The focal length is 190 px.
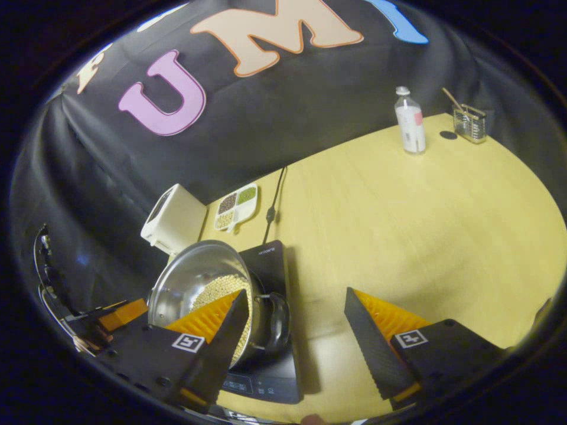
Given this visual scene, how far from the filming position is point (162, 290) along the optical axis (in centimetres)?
28.8

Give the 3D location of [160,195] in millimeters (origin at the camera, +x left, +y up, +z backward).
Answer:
(500, 81, -648)

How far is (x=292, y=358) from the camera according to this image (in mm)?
181

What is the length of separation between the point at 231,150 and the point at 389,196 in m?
0.461

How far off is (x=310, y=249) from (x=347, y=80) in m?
0.497

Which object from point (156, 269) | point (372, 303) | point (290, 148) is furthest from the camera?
point (156, 269)

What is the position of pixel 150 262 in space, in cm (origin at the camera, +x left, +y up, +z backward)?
(67.6, -27.5, -74.3)

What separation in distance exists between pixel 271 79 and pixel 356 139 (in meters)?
0.327

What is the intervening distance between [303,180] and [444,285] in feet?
1.441

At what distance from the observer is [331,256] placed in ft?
1.057

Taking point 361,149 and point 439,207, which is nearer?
point 439,207

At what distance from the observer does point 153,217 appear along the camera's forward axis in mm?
507

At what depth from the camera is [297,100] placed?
16.42 inches

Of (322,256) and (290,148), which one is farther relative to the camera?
(290,148)

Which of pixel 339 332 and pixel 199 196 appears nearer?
pixel 339 332

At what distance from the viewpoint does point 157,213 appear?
486mm

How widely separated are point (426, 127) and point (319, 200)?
0.453 m

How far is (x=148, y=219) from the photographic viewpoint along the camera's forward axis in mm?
521

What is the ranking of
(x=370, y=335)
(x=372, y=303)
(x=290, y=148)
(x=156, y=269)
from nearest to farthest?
(x=370, y=335)
(x=372, y=303)
(x=290, y=148)
(x=156, y=269)

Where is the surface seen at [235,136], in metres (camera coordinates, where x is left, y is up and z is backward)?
(0.141, 0.252, -0.497)

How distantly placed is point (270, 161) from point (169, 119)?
364 mm

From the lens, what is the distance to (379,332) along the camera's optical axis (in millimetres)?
72

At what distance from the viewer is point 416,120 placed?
284 mm
